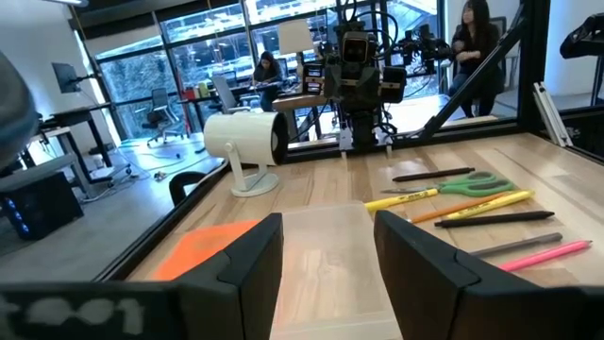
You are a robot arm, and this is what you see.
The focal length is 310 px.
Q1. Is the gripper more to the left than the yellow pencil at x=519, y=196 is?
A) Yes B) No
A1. A)

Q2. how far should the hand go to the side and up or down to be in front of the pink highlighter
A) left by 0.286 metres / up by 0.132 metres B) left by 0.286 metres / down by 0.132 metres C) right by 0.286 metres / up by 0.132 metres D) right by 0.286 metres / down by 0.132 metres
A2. D)

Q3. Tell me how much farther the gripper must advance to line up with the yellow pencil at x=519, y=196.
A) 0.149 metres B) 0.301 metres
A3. B)

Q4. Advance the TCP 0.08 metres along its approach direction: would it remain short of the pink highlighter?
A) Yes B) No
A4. A)

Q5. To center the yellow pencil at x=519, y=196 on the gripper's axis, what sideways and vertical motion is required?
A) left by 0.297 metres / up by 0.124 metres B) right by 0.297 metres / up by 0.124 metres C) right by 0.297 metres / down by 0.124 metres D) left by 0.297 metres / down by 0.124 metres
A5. C)

